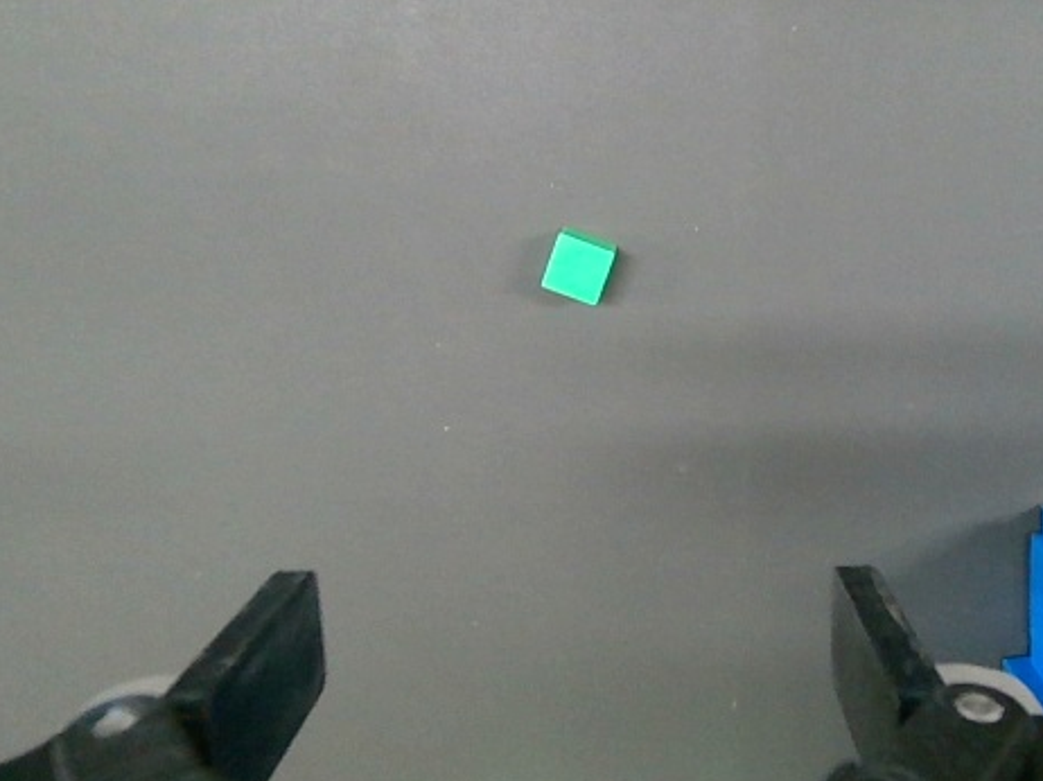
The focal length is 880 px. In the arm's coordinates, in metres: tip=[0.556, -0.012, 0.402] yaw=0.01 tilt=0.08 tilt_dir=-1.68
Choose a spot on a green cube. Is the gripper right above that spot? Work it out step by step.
Green cube: pixel (579, 265)
Spot straight below the gripper: (624, 289)
Offset right in the picture ≈ -0.028 m
Offset up in the picture ≈ 0.018 m
Picture right, in the arm's axes = (cos(yaw), sin(yaw)) = (cos(0.01), sin(0.01)) = (1.000, 0.010)
Picture up, in the arm's axes = (-sin(yaw), cos(yaw)) = (-0.010, 1.000)
Move = offset right × picture right + offset up × picture up = -0.028 × (1.000, 0.010) + 0.018 × (-0.010, 1.000) = (-0.028, 0.018) m
Target = tip + move = (0.556, -0.012) + (-0.028, 0.018) = (0.528, 0.006) m
Distance to move = √((-0.028)² + 0.018²) = 0.033 m
Lined up (within 0.02 m)? 0.033 ≥ 0.02, so no
